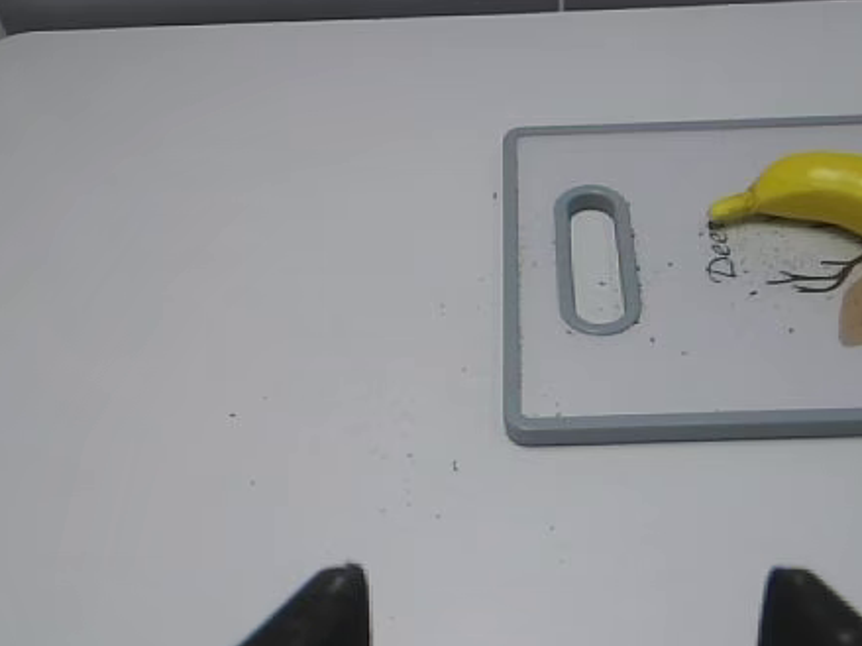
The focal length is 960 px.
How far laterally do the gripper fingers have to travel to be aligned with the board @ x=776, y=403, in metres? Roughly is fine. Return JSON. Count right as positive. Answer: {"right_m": 0.10}
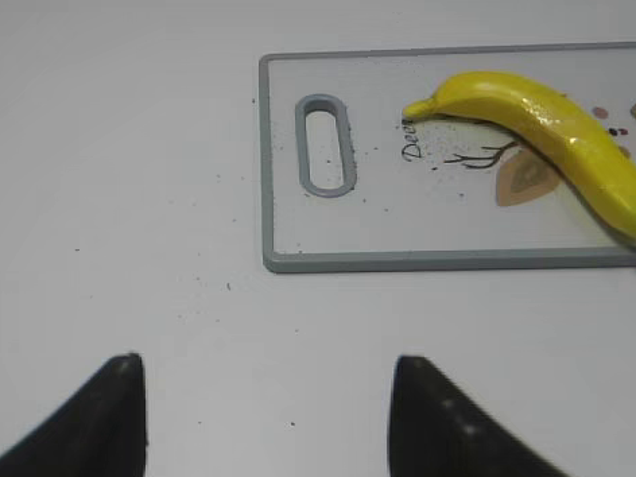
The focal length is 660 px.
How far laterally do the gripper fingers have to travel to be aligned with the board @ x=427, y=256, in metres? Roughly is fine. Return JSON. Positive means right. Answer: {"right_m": 0.11}
